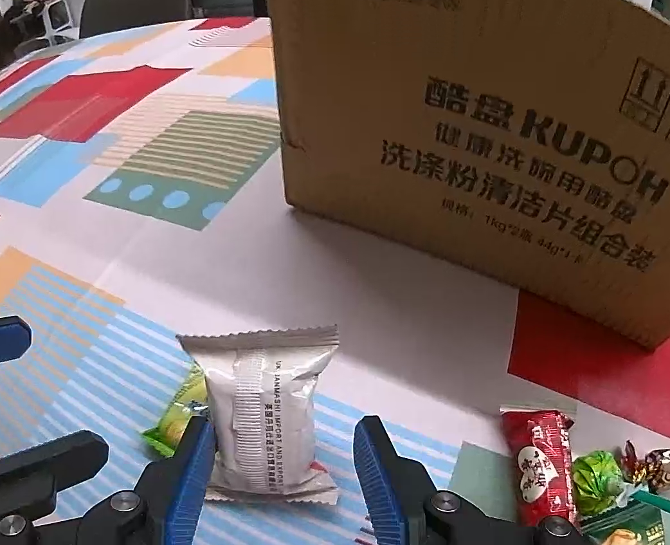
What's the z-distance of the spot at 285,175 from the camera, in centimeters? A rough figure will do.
21 cm
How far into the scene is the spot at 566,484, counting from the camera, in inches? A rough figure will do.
4 in
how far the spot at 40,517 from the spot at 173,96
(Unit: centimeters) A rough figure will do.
38 cm
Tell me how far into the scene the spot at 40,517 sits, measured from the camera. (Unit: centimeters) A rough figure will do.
7 cm
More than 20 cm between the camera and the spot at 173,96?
yes
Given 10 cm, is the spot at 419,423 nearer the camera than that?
no
